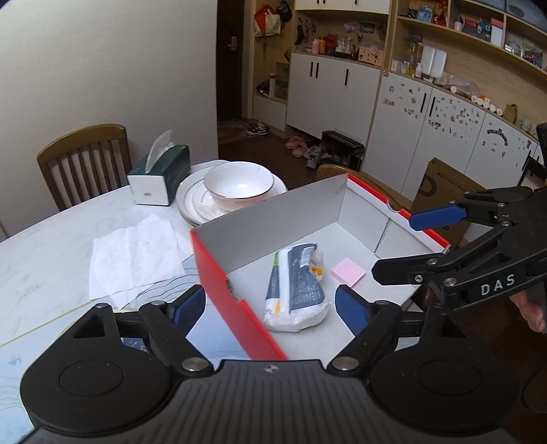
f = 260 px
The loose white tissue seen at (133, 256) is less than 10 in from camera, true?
no
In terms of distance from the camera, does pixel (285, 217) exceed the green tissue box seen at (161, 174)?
no
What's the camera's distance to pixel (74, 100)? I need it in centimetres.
That's 73.6 cm.
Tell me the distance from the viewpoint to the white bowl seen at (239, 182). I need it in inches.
Roughly 17.6 in from the viewpoint.
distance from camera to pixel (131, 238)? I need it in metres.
Maybe 0.411 m.
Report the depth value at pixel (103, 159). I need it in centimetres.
It's 94.4 cm away.
